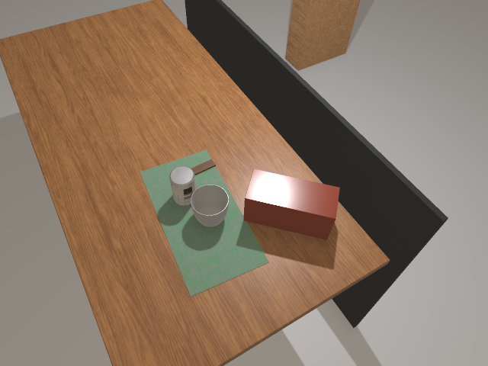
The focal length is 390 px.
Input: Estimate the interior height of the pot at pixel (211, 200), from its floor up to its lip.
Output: Approx. 8.4 cm
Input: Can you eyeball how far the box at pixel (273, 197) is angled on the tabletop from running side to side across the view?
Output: Approx. 14 deg
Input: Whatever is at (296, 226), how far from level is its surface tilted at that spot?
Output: Approx. 90 deg
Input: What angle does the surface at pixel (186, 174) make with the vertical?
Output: Approx. 90 deg
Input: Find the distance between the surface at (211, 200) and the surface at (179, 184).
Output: Approx. 12.8 cm
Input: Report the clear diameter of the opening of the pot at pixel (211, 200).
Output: Approx. 10.6 cm
